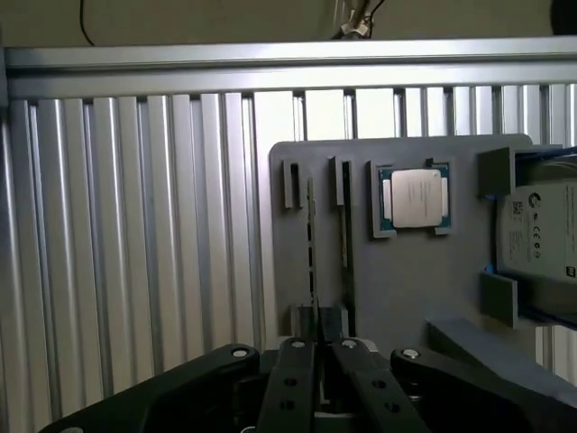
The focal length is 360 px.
I want to know how far the point at (560, 394) is from the camera.
155 millimeters
What is the true 3D distance from the hard drive seen at (541, 234) to the grey fixture plate seen at (406, 299)?
101 millimeters
Guess how far the slatted table seen at (134, 252) is from the lens.
269 millimeters
Looking at this photo, what's the depth of the grey fixture plate seen at (406, 299)?
275 millimeters
If I'm looking through this camera, how far away is the processor chip seen at (417, 198)?
258 millimeters
which one closer to camera, the hard drive seen at (541, 234) or the point at (40, 134)?
the hard drive seen at (541, 234)
